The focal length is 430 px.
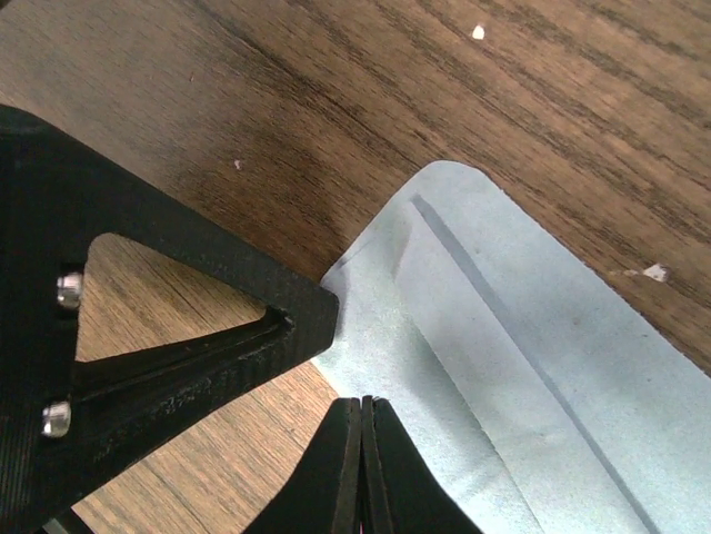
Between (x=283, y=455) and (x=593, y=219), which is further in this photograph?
(x=283, y=455)

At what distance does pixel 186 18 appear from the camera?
4.94 inches

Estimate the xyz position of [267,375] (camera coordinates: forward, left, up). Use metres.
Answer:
(0.101, 0.020, -0.025)

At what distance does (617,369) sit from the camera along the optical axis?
10.1 centimetres

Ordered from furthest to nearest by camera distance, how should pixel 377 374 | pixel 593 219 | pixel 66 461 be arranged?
pixel 377 374
pixel 593 219
pixel 66 461

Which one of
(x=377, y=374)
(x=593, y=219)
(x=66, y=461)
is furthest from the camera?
(x=377, y=374)

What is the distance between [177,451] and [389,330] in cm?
8.9

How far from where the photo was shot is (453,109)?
0.11 metres

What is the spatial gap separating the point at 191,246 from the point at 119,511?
0.14 meters

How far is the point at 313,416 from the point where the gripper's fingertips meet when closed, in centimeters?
3.8

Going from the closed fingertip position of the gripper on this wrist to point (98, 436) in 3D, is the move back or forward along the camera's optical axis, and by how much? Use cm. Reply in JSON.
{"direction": "back", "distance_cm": 2.4}

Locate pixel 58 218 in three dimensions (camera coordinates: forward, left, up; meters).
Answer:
(0.061, 0.042, 0.007)

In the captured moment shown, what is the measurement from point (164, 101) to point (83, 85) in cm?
3.3

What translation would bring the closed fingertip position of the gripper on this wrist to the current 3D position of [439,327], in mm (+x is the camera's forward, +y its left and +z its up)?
(18, -21, 19)

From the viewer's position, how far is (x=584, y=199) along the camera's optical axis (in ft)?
0.33

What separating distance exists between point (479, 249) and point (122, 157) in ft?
0.38

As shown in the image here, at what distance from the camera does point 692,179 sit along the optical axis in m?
0.09

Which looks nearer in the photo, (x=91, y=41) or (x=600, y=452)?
(x=600, y=452)

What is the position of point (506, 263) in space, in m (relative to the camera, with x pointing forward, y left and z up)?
(0.106, -0.037, 0.001)

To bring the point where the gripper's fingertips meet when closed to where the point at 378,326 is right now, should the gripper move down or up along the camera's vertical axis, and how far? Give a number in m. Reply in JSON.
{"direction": "up", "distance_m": 0.018}

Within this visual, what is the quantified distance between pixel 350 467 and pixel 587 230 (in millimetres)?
75

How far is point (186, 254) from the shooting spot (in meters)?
0.08

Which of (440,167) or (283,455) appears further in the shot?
(283,455)

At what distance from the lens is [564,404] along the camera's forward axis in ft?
0.35

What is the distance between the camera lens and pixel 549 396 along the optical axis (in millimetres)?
107

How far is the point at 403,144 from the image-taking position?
0.11 m

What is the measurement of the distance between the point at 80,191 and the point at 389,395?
8.9 cm
